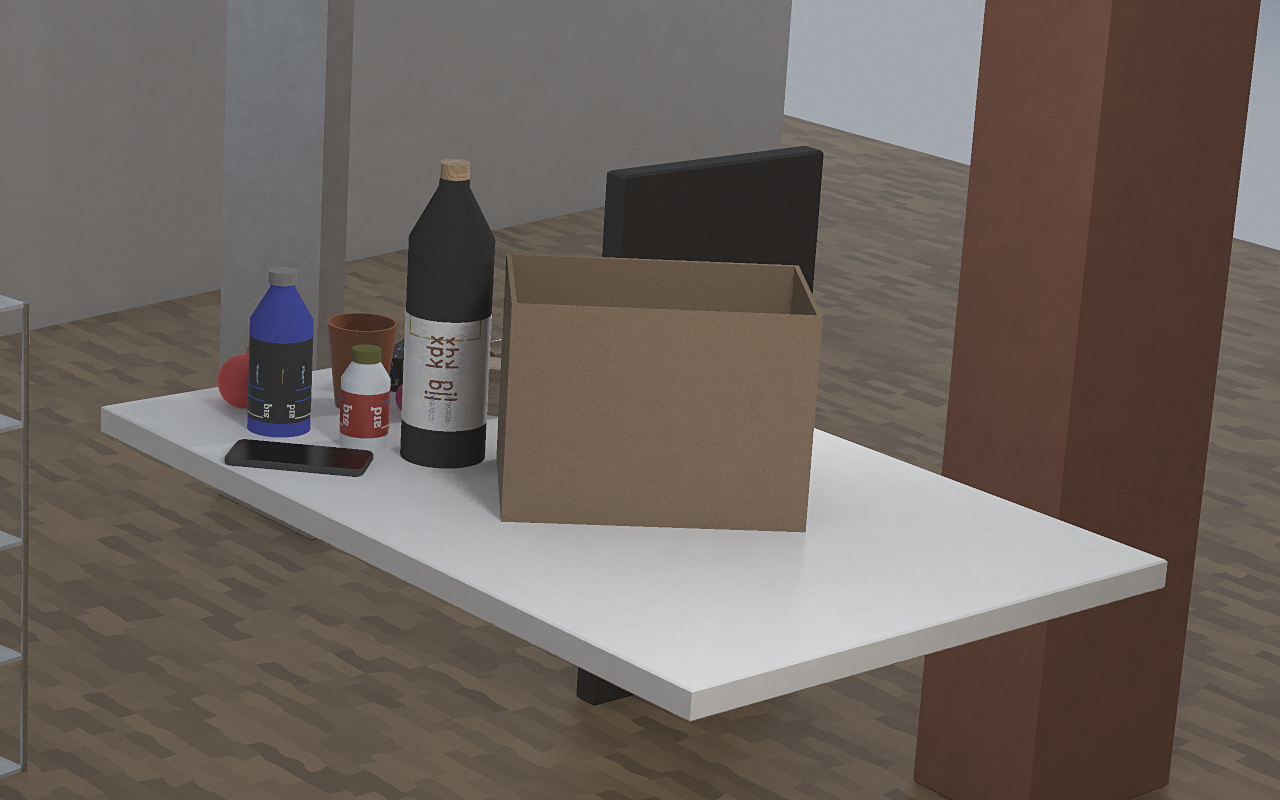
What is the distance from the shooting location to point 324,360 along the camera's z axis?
5.319 metres

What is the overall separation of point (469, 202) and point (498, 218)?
14.978 feet

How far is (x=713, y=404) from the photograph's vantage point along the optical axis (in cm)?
300.9

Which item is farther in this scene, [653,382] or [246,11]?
[246,11]

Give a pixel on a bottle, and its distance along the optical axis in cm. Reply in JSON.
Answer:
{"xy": [280, 360], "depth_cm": 322.0}

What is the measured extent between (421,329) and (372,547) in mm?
278

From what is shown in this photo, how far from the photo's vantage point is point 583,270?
316.3cm

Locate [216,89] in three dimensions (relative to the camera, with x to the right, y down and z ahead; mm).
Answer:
(-933, -684, 6834)

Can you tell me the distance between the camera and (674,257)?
462.5 centimetres

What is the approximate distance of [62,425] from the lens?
595.1 cm

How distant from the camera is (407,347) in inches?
124.68

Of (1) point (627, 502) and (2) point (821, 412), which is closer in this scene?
(1) point (627, 502)

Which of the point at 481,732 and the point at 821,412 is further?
the point at 821,412

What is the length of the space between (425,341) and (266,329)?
183mm

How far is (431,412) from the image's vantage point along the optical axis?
3.162m

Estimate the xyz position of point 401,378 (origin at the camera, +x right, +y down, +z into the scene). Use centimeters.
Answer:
(-26.3, -2.4, 342.0)

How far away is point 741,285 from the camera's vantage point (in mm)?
3178

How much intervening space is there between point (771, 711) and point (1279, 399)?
224.5 cm
